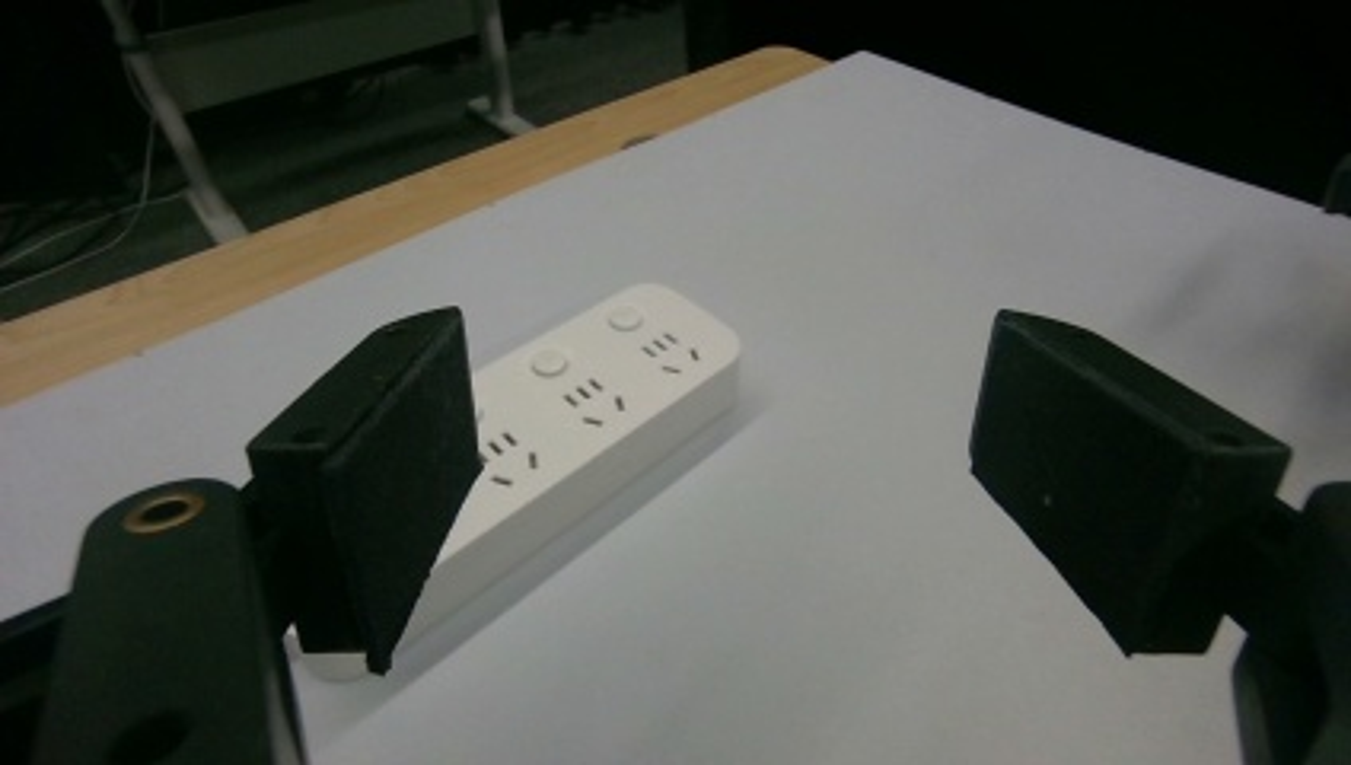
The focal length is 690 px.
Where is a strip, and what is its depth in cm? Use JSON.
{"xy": [591, 415], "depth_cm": 27.4}
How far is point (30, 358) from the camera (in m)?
0.35
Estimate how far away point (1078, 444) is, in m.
0.09
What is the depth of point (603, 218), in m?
0.43
